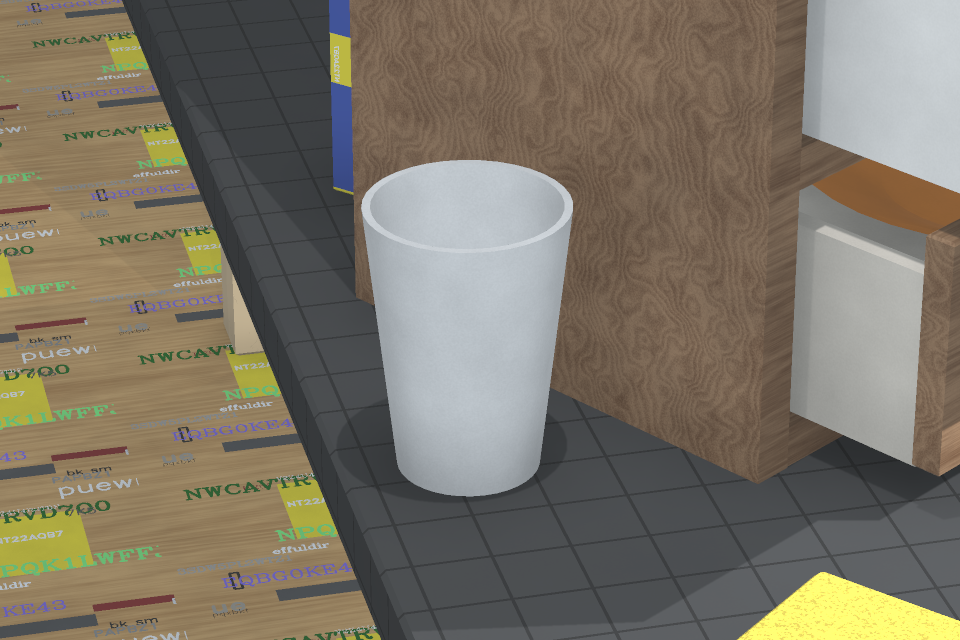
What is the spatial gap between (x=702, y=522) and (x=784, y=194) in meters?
0.12

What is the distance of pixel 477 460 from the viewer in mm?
1239

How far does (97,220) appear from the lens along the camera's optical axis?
333.0cm

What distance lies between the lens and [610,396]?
1.29 meters

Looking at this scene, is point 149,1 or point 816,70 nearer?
point 816,70

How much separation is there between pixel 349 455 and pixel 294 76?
0.34 metres

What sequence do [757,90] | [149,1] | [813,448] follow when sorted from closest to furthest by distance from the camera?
[757,90], [813,448], [149,1]

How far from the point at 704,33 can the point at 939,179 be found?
0.09 metres

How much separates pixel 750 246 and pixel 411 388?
0.13 m

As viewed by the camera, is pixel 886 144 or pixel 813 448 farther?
pixel 813 448

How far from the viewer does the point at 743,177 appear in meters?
1.21

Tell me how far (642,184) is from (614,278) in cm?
4.4

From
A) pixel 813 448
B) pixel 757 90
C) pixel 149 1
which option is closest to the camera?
pixel 757 90

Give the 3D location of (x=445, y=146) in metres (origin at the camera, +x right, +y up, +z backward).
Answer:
(-0.013, 0.065, -1.313)

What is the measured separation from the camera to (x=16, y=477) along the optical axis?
2.91m

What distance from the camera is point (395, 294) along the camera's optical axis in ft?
3.98

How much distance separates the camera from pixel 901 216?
4.508 feet

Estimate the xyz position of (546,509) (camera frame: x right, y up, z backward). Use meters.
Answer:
(0.023, -0.067, -1.239)

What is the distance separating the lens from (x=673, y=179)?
4.041 feet

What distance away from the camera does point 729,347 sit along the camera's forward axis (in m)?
1.24

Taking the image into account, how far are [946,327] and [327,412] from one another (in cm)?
24.1

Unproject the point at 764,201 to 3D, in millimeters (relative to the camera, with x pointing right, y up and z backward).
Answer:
(97, 40, -1203)
